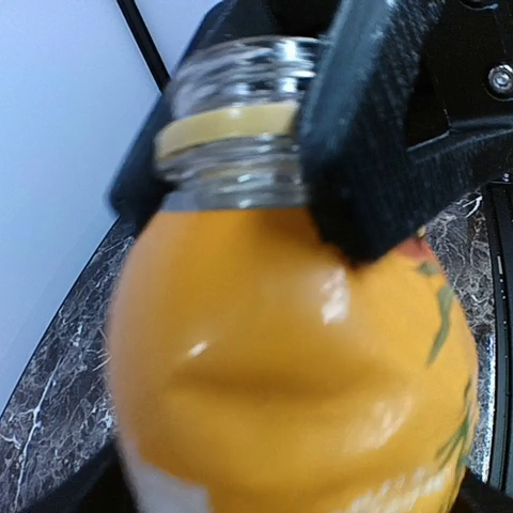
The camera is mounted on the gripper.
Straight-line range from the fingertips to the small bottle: seven centimetres.
